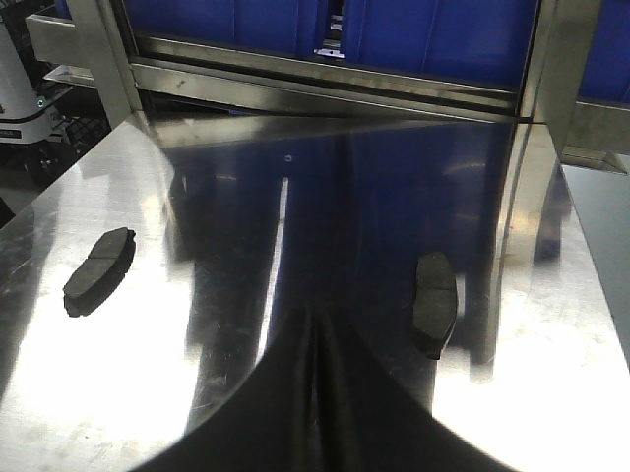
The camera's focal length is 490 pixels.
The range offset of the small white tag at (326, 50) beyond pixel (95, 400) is forty-one centimetres.
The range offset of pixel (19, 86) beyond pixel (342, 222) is one hundred twenty-one centimetres.
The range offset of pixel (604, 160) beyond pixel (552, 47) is sixteen centimetres.
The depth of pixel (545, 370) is thirty-six centimetres.
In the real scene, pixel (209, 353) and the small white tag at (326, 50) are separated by fifty-five centimetres, point to point.
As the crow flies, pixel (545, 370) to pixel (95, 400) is thirty-three centimetres.
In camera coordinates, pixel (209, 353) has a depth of thirty-nine centimetres.
